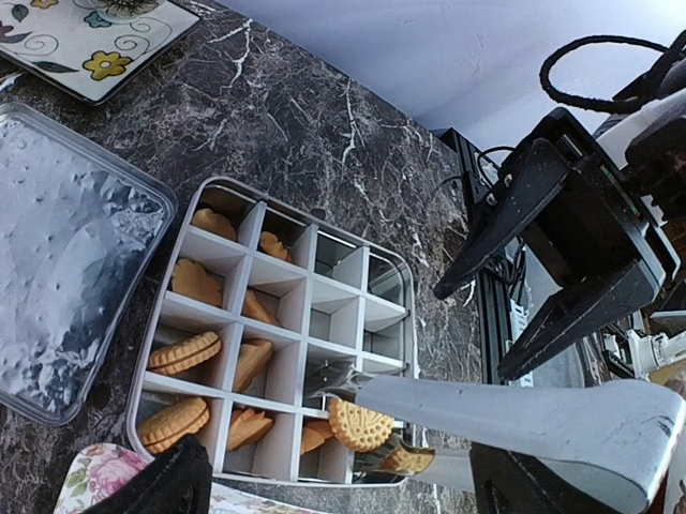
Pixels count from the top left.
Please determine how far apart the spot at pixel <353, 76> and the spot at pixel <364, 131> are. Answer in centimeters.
15.0 cm
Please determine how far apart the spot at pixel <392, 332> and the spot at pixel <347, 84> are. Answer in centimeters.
37.9 cm
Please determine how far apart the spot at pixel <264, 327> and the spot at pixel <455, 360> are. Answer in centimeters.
24.7 cm
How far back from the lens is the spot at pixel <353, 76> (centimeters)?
54.6 cm
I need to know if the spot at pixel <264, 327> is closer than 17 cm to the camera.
nope
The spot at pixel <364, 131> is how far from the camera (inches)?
18.3 in
